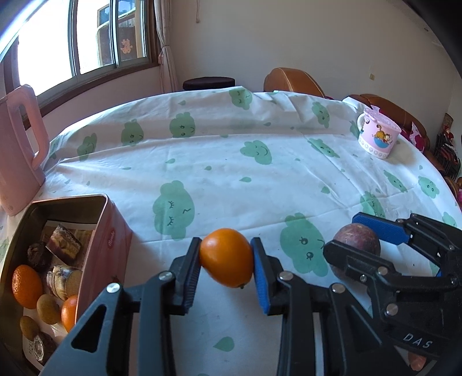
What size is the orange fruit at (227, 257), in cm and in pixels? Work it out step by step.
Real size ≈ 3.1 cm
Endpoints: (209, 274), (247, 241)
Apparent size = √((247 - 209)² + (274 - 241)²) = 50 px
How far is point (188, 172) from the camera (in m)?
0.21
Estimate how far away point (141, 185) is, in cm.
19.2
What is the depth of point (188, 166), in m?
0.22
